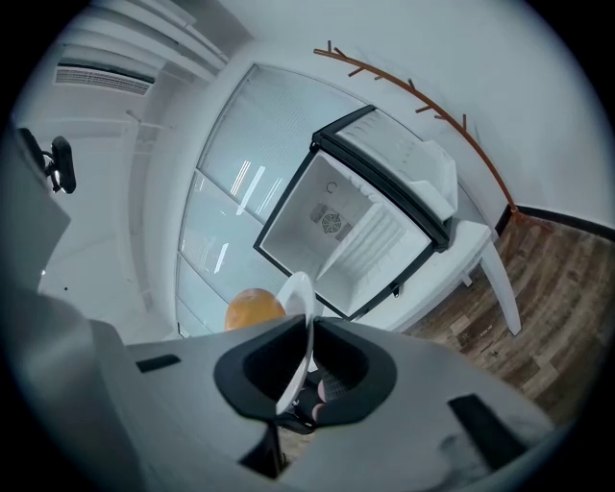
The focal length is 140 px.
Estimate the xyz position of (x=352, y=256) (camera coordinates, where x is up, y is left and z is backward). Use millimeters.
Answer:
(-57, -193, -624)

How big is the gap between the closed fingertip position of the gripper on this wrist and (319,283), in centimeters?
42.7

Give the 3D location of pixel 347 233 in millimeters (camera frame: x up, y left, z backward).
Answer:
(44, -166, -606)

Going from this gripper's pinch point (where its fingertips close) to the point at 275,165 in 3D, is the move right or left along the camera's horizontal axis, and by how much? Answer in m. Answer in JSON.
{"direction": "left", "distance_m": 0.218}

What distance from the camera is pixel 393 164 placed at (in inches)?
13.12

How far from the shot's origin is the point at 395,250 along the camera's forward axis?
48.2 centimetres

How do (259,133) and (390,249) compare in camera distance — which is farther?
(259,133)

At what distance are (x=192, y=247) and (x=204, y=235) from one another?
0.298m

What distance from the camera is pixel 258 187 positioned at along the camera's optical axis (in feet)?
3.209

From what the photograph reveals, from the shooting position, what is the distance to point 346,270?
0.650 meters

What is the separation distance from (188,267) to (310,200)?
1.780 metres

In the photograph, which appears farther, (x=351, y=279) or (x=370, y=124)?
(x=351, y=279)

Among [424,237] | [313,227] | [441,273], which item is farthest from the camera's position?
[313,227]

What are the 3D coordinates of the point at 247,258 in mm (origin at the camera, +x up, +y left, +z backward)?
(-124, 509, -1156)

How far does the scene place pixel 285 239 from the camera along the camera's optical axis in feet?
2.069

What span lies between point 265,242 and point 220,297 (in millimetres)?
1402

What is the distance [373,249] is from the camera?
0.589m

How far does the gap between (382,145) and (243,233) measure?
1067 mm

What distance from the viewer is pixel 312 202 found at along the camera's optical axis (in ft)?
1.983

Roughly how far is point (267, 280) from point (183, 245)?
1.190m

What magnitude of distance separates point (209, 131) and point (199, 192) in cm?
56.2

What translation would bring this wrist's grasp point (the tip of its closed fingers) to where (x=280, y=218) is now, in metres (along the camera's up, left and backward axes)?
(0.134, 0.086, -0.363)

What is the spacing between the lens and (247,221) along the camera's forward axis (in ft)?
3.478

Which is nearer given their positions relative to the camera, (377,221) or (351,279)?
(377,221)

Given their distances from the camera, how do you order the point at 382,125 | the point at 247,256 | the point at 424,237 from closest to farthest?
1. the point at 424,237
2. the point at 382,125
3. the point at 247,256

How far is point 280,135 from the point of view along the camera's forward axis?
33.04 inches

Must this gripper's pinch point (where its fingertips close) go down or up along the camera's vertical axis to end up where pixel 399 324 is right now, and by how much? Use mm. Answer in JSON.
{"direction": "down", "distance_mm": 172}
